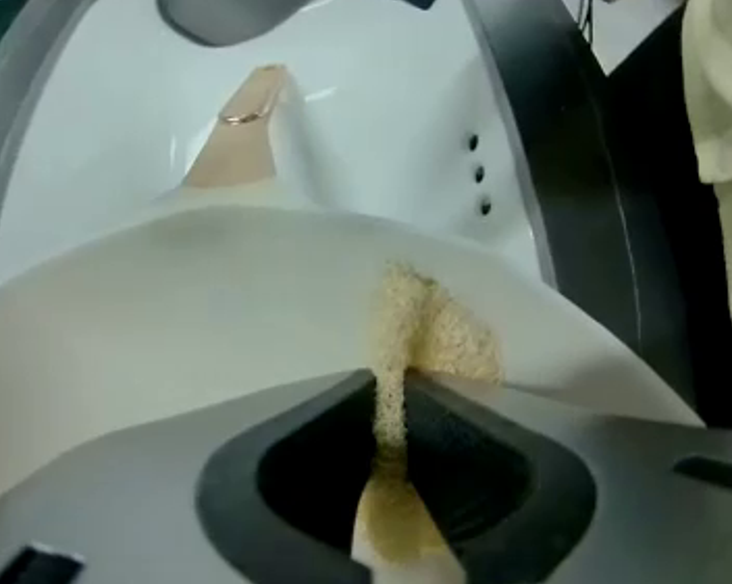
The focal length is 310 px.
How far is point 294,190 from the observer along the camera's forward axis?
0.146 metres

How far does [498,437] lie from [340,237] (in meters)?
0.095

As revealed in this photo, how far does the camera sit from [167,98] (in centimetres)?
22.0

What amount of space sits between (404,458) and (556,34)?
0.891 feet

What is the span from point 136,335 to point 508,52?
0.271 meters

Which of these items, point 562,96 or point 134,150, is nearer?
point 562,96

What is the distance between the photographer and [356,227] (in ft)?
0.432

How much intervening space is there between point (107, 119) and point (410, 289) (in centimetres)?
27.3

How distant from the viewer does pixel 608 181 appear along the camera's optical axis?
0.140 m

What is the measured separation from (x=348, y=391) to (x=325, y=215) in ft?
0.243

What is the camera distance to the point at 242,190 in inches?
5.81

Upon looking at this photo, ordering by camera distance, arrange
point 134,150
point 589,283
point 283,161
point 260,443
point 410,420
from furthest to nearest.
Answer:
point 134,150 > point 283,161 > point 589,283 > point 410,420 > point 260,443

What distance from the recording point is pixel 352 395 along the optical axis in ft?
0.328

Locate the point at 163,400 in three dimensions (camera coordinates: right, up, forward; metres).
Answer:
(-0.103, -0.059, 0.149)

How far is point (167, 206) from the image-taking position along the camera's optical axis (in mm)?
139

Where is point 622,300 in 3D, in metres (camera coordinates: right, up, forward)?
(0.128, -0.010, 0.133)

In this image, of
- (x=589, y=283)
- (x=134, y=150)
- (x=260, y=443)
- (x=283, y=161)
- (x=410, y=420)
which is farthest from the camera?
(x=134, y=150)

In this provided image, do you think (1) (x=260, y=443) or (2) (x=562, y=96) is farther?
(2) (x=562, y=96)

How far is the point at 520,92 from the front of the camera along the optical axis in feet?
0.475

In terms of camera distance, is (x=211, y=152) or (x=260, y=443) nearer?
(x=260, y=443)

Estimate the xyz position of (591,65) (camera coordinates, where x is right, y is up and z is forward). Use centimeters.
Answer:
(15.9, 15.0, 15.1)

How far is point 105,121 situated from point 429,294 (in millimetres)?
278

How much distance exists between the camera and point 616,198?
140 millimetres
